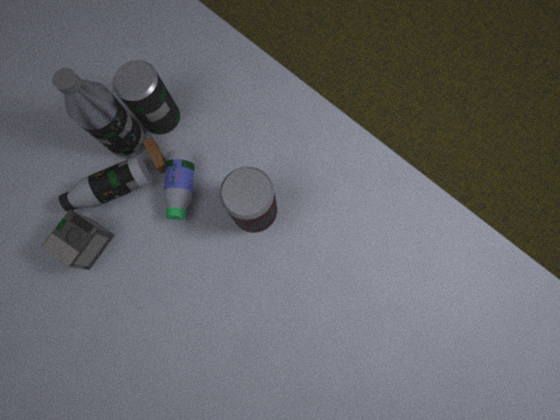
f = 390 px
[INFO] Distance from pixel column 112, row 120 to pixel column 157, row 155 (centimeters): 9.6 centimeters
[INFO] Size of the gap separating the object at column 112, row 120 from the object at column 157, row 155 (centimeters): 0.5 centimeters
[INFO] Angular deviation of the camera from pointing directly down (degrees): 14 degrees
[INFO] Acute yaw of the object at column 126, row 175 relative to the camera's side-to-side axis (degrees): 24 degrees
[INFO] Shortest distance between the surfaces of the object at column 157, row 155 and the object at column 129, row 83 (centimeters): 1.4 centimeters
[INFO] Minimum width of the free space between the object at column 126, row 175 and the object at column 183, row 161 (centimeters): 2.5 centimeters
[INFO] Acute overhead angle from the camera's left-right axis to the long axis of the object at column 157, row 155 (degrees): 61 degrees
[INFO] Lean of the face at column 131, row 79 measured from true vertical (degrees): 90 degrees
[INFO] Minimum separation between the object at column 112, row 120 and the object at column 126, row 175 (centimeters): 1.5 centimeters
